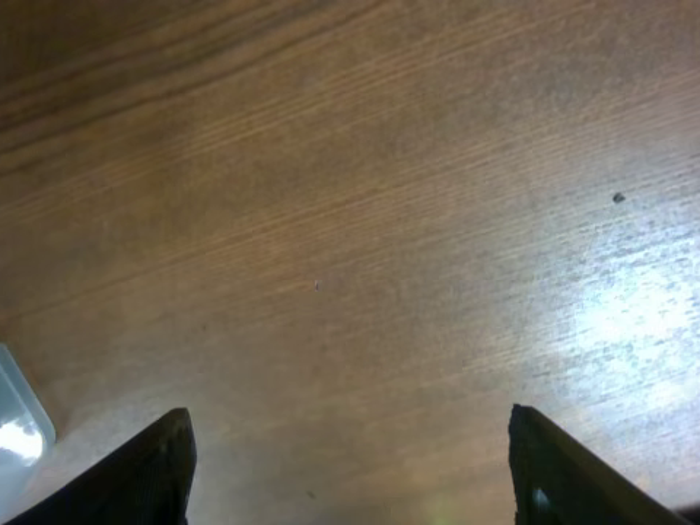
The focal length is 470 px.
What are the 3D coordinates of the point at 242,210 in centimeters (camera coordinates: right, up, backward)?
(-5.2, 2.5, -22.9)

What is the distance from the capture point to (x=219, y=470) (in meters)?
0.278

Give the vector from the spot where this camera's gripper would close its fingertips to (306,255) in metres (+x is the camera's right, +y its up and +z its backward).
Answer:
(-0.020, 0.038, -0.141)

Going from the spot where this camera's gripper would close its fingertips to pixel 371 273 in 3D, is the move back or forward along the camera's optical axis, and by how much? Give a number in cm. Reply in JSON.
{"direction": "forward", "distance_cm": 14.3}

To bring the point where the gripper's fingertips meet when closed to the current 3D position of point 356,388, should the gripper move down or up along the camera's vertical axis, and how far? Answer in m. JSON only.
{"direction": "down", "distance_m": 0.034}

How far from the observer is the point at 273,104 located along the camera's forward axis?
21.4cm

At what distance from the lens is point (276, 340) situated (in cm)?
25.1

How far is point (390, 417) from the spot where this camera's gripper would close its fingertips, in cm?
17.8

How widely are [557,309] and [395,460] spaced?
0.124 metres

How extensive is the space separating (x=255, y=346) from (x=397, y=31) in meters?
0.168

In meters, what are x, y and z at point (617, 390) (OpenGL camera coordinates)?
(0.144, -0.069, -0.255)

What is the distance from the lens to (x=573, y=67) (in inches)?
8.12

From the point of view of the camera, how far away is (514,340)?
247 millimetres

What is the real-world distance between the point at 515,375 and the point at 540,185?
0.331ft

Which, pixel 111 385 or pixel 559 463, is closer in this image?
pixel 559 463

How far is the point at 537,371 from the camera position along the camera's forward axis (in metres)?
0.253

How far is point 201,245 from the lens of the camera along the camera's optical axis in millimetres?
236

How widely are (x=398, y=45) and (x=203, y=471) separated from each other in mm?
255

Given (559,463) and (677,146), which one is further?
(677,146)

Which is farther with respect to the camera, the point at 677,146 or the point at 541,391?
the point at 541,391

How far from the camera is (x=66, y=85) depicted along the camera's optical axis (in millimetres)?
213

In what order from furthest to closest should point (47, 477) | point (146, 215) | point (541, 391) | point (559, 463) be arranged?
point (47, 477)
point (541, 391)
point (146, 215)
point (559, 463)

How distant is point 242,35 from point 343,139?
0.205ft

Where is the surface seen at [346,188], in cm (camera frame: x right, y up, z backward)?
(-0.2, 3.5, -22.5)

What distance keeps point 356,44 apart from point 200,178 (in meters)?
0.095

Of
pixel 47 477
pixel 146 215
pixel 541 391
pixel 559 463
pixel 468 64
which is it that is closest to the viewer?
pixel 559 463

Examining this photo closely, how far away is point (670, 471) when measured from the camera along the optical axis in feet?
0.887
